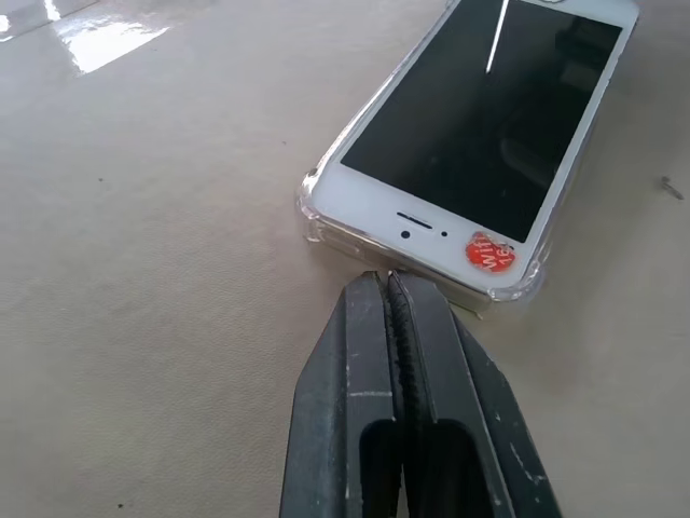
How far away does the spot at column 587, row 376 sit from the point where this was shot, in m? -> 0.092 m
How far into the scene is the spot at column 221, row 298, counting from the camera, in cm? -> 10.0 cm
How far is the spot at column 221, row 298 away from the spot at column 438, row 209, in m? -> 0.055 m
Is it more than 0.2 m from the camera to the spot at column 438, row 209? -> No
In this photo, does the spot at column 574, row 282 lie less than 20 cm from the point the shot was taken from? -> Yes
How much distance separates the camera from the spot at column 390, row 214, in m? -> 0.099 m
